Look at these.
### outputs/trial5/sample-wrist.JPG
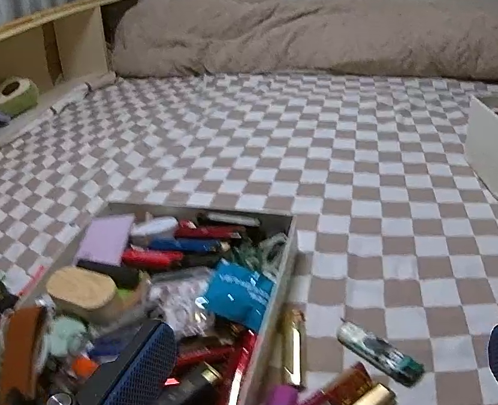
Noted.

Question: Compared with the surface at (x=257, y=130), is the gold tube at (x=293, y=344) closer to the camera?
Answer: yes

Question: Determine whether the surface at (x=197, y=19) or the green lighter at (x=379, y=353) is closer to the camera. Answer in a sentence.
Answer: Between the surface at (x=197, y=19) and the green lighter at (x=379, y=353), the one that comes first in depth is the green lighter at (x=379, y=353).

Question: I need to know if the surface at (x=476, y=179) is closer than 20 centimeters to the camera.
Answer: no

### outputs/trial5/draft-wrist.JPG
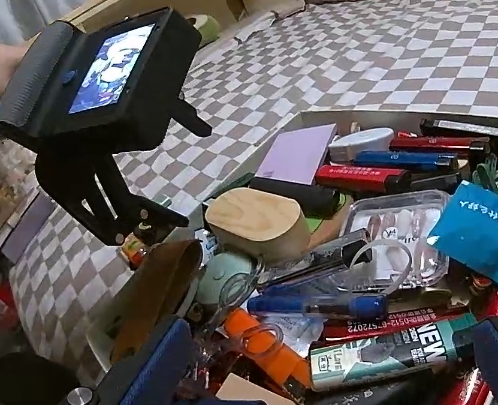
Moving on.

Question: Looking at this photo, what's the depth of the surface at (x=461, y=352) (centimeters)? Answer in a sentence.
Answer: Relative to the camera, the surface at (x=461, y=352) sits at a depth of 13.2 centimeters.

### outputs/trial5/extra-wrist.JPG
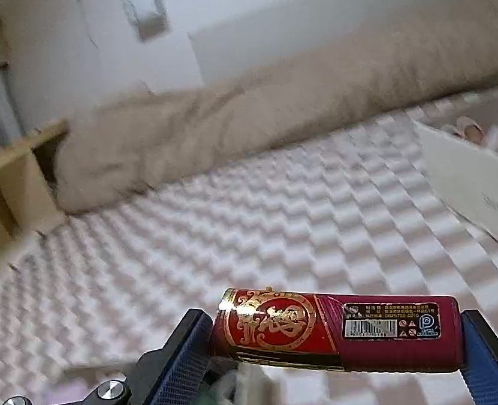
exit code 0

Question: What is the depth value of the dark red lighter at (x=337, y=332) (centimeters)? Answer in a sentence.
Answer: From the viewpoint of this photo, the dark red lighter at (x=337, y=332) is 10.2 centimeters away.

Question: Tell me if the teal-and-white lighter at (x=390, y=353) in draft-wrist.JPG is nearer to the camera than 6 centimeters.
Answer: no

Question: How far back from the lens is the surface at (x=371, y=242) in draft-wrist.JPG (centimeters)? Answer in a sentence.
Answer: The camera is separated from the surface at (x=371, y=242) in draft-wrist.JPG by 19.7 centimeters.

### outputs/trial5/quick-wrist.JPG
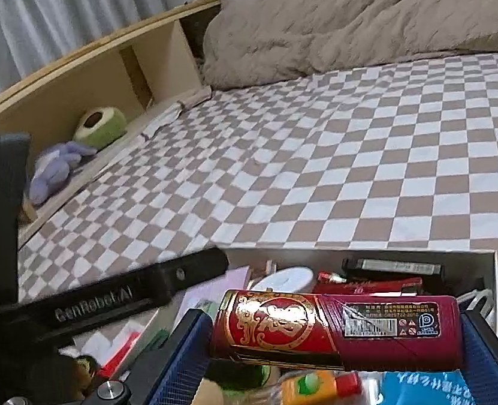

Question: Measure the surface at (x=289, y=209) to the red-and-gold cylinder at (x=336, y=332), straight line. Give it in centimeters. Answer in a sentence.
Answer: The estimated distance from the red-and-gold cylinder at (x=336, y=332) to the surface at (x=289, y=209) is 37.4 centimeters.

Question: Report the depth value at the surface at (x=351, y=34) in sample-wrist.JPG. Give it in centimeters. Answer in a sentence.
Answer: The distance between the lens and the surface at (x=351, y=34) in sample-wrist.JPG is 96.9 centimeters.

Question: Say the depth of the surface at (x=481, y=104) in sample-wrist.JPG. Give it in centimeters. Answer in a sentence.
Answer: The depth of the surface at (x=481, y=104) in sample-wrist.JPG is 46.2 centimeters.

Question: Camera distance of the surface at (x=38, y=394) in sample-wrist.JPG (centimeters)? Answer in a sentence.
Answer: The estimated depth of the surface at (x=38, y=394) in sample-wrist.JPG from the camera is 25.5 centimeters.

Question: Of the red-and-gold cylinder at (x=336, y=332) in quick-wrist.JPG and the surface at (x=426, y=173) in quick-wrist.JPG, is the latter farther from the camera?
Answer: yes

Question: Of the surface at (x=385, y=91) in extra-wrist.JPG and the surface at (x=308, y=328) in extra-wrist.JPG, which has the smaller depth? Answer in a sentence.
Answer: Of the two, the surface at (x=385, y=91) in extra-wrist.JPG and the surface at (x=308, y=328) in extra-wrist.JPG, the one nearest the camera is the surface at (x=308, y=328) in extra-wrist.JPG.

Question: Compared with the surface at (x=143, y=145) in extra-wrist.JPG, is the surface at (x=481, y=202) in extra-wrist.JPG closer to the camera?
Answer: yes

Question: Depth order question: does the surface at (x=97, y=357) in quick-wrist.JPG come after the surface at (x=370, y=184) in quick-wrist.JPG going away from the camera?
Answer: no

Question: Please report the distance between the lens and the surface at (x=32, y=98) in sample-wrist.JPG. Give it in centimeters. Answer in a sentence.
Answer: From where the picture was taken, the surface at (x=32, y=98) in sample-wrist.JPG is about 99.9 centimeters away.

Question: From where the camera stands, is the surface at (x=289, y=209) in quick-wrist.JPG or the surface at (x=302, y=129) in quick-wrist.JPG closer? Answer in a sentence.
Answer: Depth-wise, of the surface at (x=289, y=209) in quick-wrist.JPG and the surface at (x=302, y=129) in quick-wrist.JPG, the nearer is the surface at (x=289, y=209) in quick-wrist.JPG.

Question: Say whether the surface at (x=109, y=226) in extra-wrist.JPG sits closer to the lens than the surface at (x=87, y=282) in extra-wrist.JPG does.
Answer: no

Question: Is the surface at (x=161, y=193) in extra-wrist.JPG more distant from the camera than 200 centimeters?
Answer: no

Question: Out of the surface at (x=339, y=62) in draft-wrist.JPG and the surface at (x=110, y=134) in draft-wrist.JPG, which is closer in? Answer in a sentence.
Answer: When the surface at (x=339, y=62) in draft-wrist.JPG and the surface at (x=110, y=134) in draft-wrist.JPG are compared by distance to the camera, the closer is the surface at (x=110, y=134) in draft-wrist.JPG.

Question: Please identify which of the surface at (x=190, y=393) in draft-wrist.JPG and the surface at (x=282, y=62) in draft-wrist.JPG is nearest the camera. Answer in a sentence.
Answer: The surface at (x=190, y=393) in draft-wrist.JPG and the surface at (x=282, y=62) in draft-wrist.JPG differ in depth, and the closer of them is the surface at (x=190, y=393) in draft-wrist.JPG.

